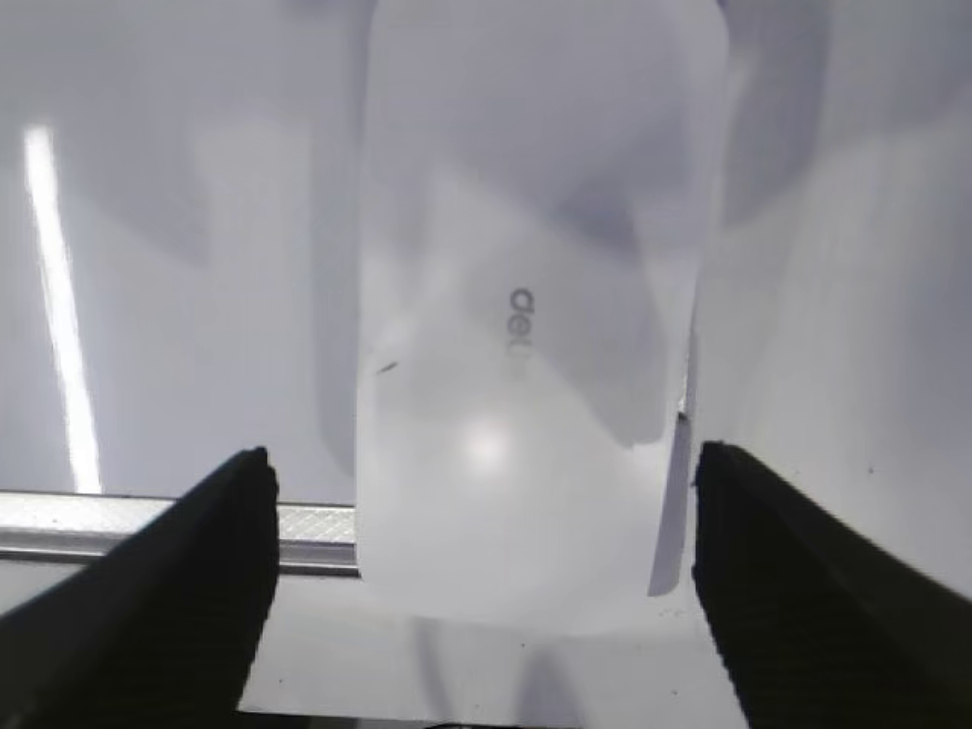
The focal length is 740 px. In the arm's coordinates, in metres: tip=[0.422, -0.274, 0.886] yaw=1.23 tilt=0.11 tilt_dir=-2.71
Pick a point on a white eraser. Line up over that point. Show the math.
White eraser: at (533, 302)
Going straight down, the gripper lands at: (489, 427)
Gap right in the picture ≈ 0.008 m
Gap up in the picture ≈ 0.025 m
Picture right, in the arm's axes = (cos(yaw), sin(yaw)) = (cos(1.23), sin(1.23)) = (0.334, 0.942)
Picture up, in the arm's axes = (-sin(yaw), cos(yaw)) = (-0.942, 0.334)
Move = gap right × picture right + gap up × picture up = 0.008 × (0.334, 0.942) + 0.025 × (-0.942, 0.334) = (-0.021, 0.016) m
Target = tip + move = (0.422, -0.274) + (-0.021, 0.016) = (0.401, -0.258) m
Length of the move = √((-0.021)² + 0.016²) = 0.026 m
Already lined up (within 0.02 m)? 0.026 ≥ 0.02, so no
